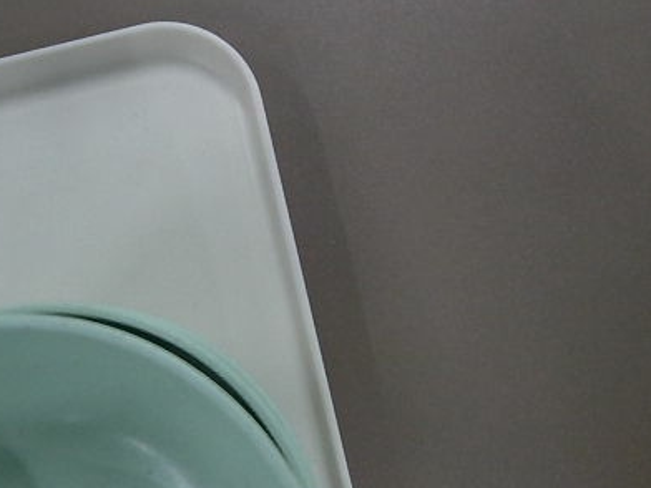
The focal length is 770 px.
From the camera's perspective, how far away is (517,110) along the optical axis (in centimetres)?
26.9

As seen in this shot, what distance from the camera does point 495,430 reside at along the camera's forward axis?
0.256 m

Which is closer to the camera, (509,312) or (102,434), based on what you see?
(102,434)

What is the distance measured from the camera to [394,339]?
260mm

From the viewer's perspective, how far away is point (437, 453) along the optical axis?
0.255m

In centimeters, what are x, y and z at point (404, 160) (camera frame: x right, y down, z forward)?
(2.7, -2.9, 26.7)

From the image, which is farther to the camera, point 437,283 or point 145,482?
point 437,283

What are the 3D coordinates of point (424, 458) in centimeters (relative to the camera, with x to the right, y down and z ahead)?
(3.2, 7.0, 25.5)

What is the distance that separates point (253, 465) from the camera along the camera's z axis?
21.1 cm

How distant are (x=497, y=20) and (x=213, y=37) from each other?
100 millimetres

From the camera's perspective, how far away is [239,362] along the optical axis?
10.11 inches

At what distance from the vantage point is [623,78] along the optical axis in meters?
0.271

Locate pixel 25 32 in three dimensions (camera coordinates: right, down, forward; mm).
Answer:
(-109, -77, 271)

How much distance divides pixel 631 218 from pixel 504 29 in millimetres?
78

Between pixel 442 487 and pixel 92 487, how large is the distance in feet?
0.365

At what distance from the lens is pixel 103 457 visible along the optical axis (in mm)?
219

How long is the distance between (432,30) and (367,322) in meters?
0.105

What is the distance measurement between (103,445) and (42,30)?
151 millimetres

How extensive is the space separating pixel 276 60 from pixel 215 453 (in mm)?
137

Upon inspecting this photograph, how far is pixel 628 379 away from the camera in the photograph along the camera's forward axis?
0.259 meters
